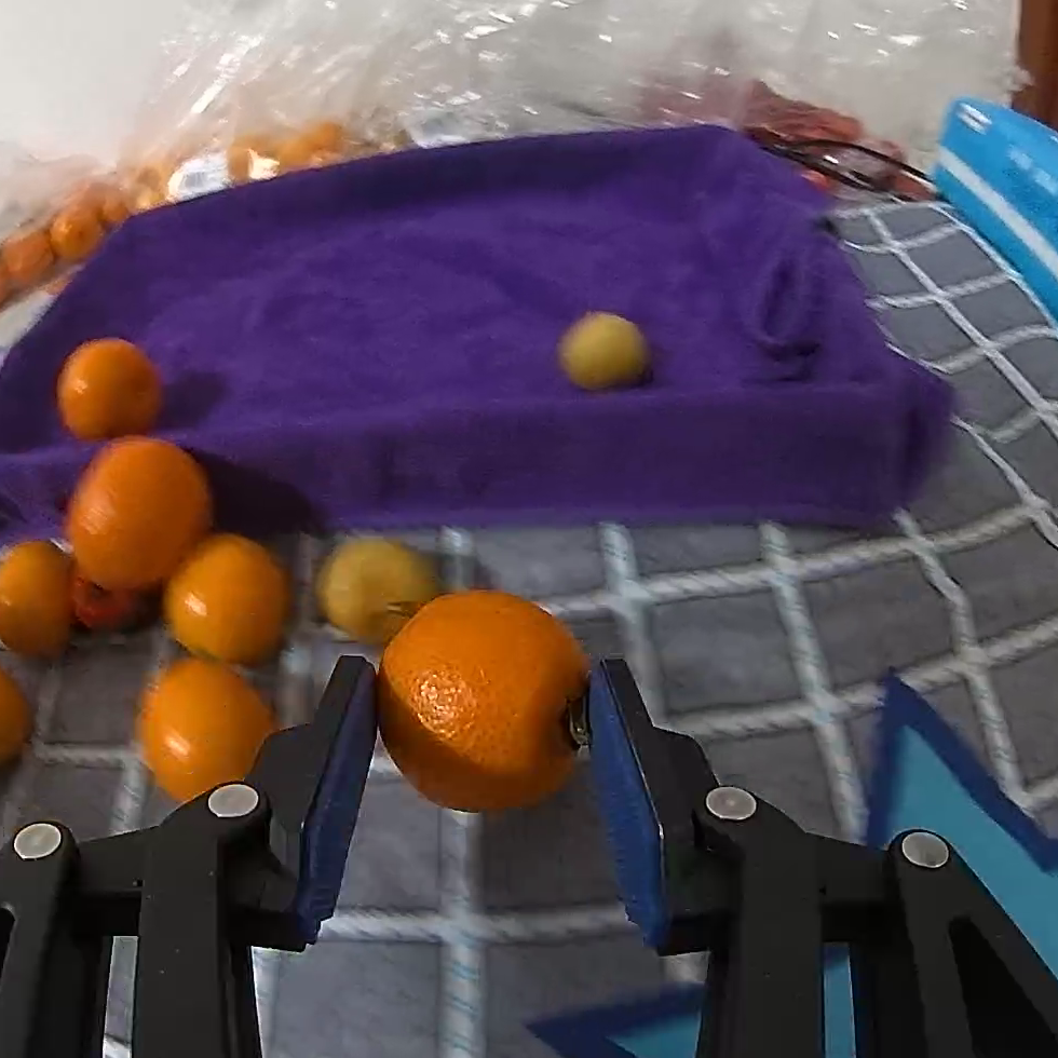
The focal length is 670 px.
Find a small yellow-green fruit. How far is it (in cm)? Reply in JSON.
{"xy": [605, 351], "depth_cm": 19.3}
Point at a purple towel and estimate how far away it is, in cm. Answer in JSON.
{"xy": [470, 293], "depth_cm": 25.4}
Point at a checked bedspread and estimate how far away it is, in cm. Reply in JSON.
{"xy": [740, 591], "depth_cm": 15.5}
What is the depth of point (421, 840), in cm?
12.7
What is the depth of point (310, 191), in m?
0.303
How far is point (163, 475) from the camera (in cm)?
15.0
